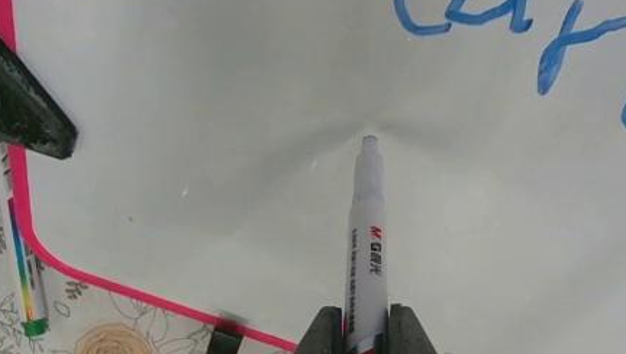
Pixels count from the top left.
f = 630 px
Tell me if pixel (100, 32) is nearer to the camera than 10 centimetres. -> no
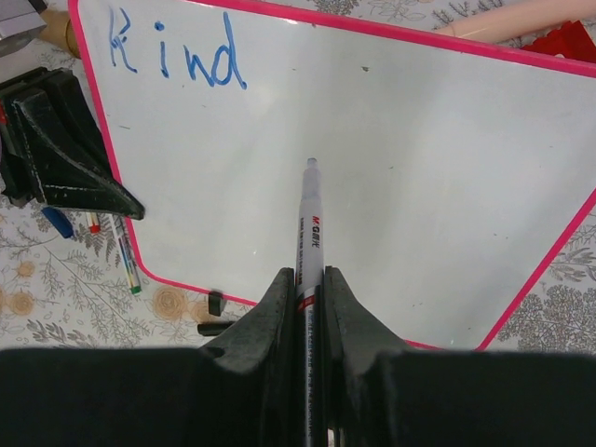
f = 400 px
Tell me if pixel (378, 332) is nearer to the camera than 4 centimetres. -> no
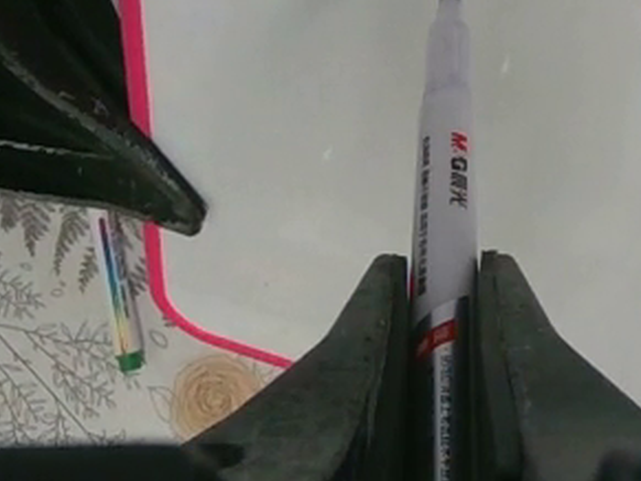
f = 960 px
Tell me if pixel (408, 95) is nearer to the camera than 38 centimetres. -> yes
